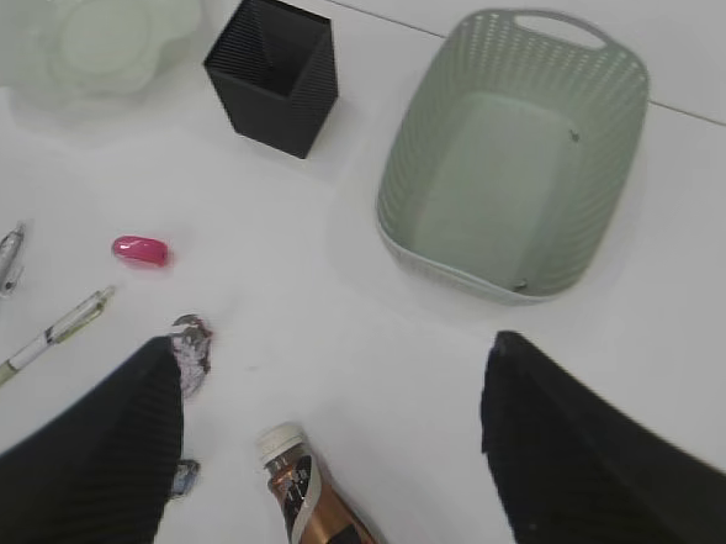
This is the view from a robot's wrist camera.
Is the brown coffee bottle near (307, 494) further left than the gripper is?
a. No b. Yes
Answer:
b
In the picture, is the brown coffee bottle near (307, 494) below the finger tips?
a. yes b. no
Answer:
a
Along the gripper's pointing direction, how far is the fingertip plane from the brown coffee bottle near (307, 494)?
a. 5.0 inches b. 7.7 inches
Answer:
b
